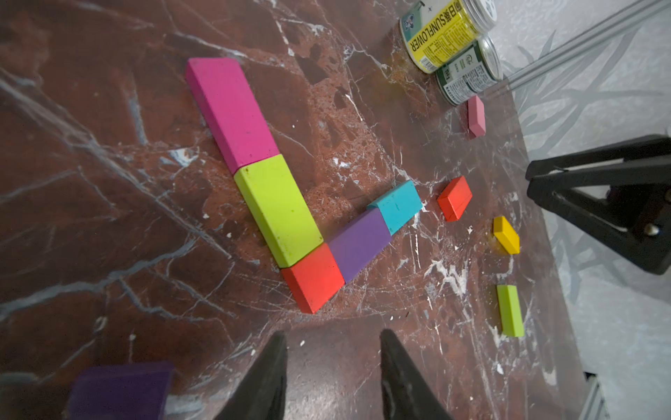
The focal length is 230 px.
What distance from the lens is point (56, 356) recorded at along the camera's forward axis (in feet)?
0.29

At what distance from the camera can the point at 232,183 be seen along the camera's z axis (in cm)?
14.1

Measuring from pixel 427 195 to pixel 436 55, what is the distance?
17.5cm

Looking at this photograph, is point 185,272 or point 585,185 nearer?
point 185,272

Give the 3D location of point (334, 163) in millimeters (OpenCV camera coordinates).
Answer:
(1, -35, 194)

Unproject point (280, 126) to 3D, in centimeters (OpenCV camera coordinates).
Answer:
(-3.8, -5.6, 16.9)

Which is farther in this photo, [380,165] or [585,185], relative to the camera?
[380,165]

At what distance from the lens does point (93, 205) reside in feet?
0.34

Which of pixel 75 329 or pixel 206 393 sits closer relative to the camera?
pixel 75 329

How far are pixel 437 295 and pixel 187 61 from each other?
0.904 ft

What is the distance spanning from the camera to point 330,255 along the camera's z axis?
15.5cm

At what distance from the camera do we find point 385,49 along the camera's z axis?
0.922 ft

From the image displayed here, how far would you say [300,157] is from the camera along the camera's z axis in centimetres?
17.4

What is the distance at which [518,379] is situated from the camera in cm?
31.2

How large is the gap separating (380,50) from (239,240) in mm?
258

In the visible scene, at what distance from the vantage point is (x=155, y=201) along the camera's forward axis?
0.12 metres

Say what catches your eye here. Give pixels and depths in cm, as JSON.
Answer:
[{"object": "purple cube", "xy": [120, 389], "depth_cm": 8.6}]

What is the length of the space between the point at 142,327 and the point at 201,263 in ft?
0.11
